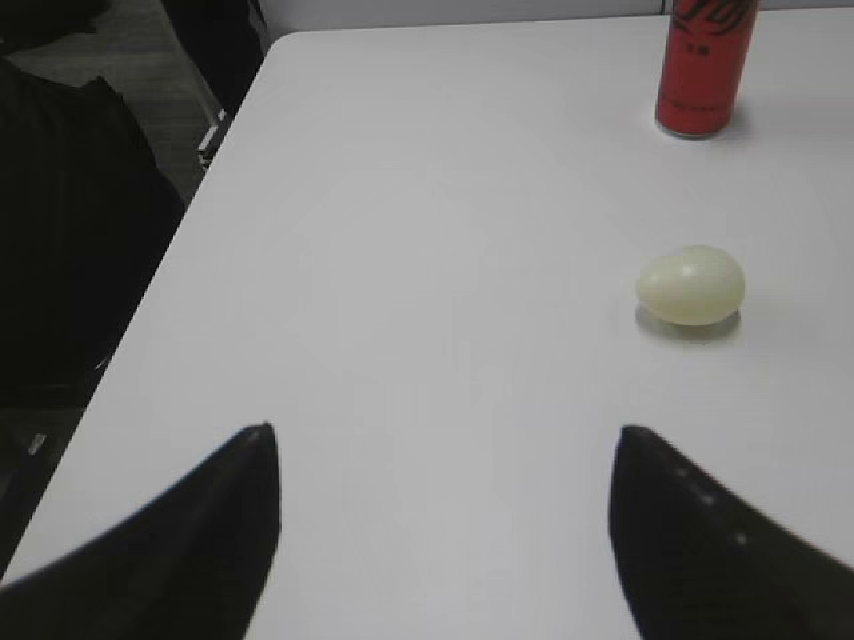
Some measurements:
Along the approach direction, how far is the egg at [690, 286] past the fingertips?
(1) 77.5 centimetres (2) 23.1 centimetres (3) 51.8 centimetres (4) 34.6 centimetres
(2)

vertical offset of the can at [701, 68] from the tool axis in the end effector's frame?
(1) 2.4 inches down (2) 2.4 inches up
(2)

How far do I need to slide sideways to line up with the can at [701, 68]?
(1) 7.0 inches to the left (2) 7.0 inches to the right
(2)

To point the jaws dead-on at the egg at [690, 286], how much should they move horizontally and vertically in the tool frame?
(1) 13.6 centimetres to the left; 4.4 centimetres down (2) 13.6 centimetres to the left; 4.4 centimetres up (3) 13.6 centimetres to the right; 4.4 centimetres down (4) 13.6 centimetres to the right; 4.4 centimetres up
(3)

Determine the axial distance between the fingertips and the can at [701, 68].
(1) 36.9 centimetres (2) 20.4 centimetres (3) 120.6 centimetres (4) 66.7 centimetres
(1)

